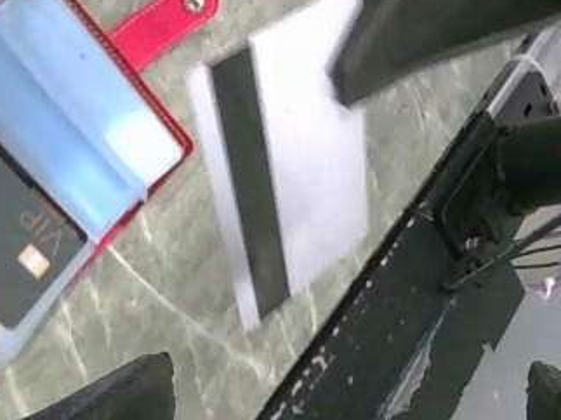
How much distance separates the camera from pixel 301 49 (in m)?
0.18

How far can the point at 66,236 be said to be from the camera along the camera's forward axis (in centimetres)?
31.4

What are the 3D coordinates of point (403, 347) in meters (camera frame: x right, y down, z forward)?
(0.078, 0.087, 0.461)

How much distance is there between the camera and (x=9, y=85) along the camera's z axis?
0.32 m

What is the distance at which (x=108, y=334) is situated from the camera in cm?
33.7

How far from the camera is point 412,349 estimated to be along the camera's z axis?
0.47 m

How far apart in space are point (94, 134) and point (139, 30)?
61mm

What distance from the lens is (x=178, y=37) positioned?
1.226 feet

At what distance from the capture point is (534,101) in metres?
0.60

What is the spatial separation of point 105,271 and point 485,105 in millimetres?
340

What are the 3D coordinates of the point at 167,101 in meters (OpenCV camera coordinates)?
(-0.052, -0.051, 0.378)

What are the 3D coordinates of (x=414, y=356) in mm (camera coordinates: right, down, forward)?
(86, 93, 465)

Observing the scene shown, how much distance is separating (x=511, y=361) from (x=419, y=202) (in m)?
0.15

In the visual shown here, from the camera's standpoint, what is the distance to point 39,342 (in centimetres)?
31.8

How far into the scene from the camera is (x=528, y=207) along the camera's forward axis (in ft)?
1.75

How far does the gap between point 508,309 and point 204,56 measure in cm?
29.2

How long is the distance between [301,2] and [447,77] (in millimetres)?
139

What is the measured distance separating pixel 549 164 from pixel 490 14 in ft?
1.05
